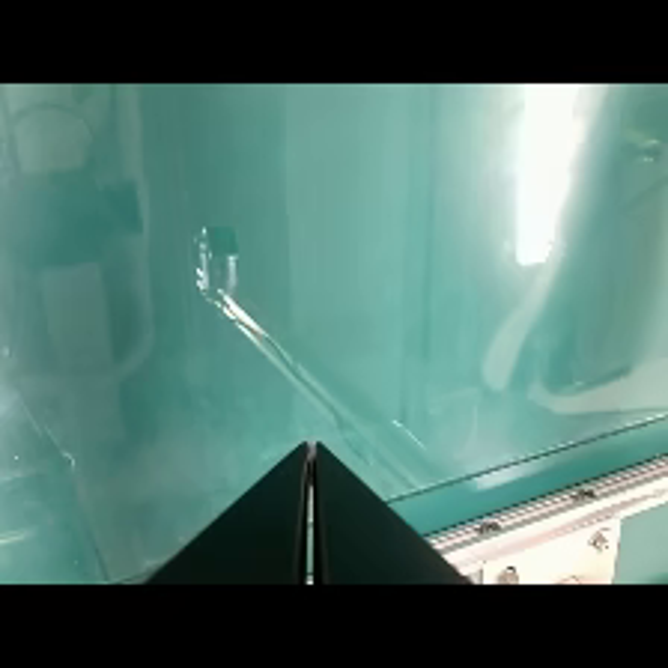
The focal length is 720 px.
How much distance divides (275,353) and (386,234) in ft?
0.237

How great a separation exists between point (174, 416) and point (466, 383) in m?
0.152

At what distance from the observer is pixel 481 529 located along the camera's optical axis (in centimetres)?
41.1

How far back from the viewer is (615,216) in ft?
1.211

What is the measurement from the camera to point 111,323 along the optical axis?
282 mm

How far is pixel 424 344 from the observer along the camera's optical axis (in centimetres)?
35.0

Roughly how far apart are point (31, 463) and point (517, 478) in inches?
10.35

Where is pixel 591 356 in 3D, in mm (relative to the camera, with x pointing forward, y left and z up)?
(400, -157, -6)

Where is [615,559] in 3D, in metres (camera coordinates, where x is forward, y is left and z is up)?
(0.474, -0.201, -0.142)

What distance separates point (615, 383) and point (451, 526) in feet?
0.417

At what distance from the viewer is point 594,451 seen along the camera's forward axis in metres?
0.430

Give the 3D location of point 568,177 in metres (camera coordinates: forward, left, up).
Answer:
(0.348, -0.125, 0.082)

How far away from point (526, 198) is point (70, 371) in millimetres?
222

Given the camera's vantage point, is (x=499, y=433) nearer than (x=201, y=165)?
No

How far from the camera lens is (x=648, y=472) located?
0.456m

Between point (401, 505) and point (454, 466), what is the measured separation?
3.6 centimetres

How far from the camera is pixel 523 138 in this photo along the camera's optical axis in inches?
12.99

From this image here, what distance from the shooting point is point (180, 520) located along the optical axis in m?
0.329

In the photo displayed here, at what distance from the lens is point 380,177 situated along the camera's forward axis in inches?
12.09
